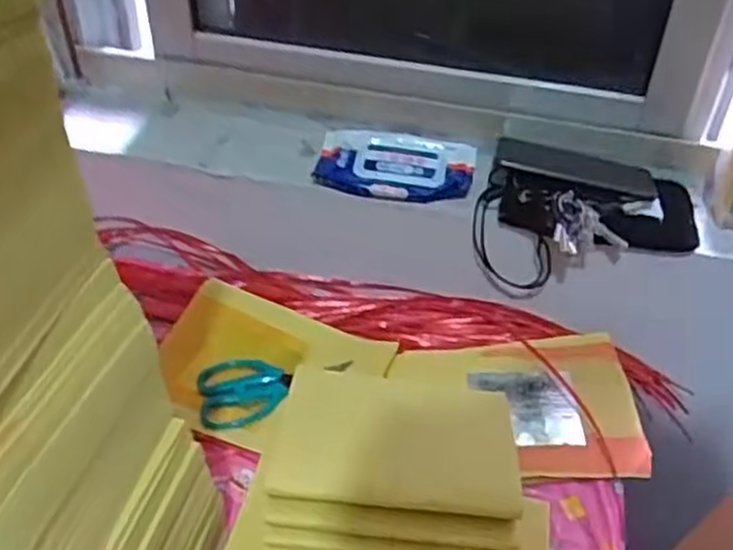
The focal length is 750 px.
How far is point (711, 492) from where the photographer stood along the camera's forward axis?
0.838 metres

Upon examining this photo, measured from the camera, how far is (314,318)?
33.40 inches

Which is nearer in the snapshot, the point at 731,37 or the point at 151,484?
the point at 151,484

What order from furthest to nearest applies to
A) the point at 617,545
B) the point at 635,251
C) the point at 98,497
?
the point at 635,251 → the point at 617,545 → the point at 98,497

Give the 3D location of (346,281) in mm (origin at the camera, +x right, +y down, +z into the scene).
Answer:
(-24, 7, 893)

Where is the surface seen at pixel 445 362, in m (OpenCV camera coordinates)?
(0.084, 0.092, 0.792)

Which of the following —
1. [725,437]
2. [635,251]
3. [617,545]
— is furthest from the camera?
[725,437]

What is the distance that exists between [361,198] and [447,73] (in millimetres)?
164

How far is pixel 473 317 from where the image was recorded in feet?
2.706

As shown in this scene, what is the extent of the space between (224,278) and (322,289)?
0.383 ft

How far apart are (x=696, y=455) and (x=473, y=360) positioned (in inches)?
11.31

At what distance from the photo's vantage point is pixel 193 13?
2.910 feet

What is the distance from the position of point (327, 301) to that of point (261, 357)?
0.360ft

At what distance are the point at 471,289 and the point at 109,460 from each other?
0.477 m

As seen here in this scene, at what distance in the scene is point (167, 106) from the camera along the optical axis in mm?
957

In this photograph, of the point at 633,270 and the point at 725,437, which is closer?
the point at 633,270

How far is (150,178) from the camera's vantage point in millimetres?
885

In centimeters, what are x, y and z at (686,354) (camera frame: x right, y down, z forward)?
(34.8, 8.7, 80.3)

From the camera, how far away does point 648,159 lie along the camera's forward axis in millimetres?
789

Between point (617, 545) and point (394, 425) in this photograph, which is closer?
point (394, 425)

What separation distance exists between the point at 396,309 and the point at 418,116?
0.222 m

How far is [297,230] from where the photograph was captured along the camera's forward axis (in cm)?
87.3

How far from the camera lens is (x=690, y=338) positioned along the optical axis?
793mm
